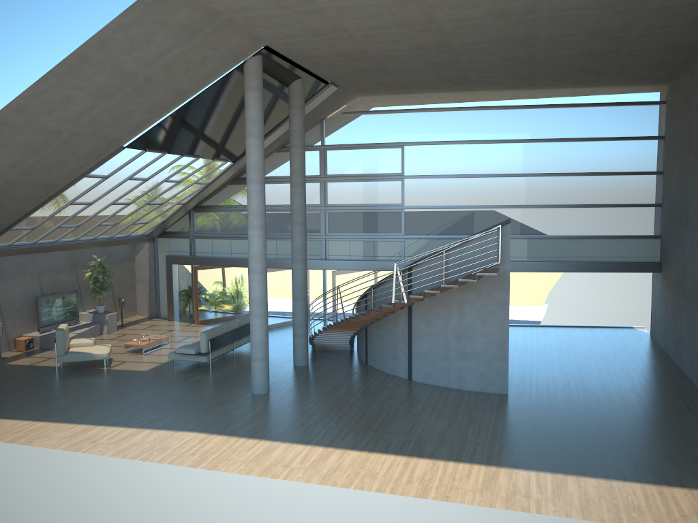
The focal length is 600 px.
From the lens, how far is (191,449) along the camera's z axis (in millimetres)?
9833

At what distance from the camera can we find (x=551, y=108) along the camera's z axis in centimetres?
1710

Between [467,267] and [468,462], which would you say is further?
[467,267]

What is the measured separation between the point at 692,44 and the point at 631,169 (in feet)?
16.9

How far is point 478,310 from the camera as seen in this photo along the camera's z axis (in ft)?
41.1

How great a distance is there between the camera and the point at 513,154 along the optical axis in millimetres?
17329

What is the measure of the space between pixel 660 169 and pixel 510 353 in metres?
6.76

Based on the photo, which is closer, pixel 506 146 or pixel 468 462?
pixel 468 462

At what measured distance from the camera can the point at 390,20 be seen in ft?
34.3

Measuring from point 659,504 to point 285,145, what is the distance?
46.6ft

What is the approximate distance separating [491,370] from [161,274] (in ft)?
43.3

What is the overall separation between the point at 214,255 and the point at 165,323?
9.57 feet

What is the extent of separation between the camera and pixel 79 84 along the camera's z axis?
10009mm

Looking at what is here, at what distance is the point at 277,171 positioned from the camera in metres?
19.0

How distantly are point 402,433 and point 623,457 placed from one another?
349cm

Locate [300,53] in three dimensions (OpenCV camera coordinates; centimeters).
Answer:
(-101, -437, 1269)

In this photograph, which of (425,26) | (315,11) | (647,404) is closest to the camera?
(315,11)

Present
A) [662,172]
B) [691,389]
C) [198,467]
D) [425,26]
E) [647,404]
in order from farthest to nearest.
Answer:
[662,172] > [691,389] > [647,404] > [425,26] > [198,467]

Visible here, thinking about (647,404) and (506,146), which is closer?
(647,404)

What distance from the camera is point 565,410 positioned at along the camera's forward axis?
37.8 ft

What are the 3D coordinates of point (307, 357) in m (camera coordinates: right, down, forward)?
(-1.02, 2.38, 15.00)

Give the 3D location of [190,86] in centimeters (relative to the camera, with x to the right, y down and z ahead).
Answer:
(-315, -348, 1203)

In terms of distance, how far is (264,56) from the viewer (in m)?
12.3
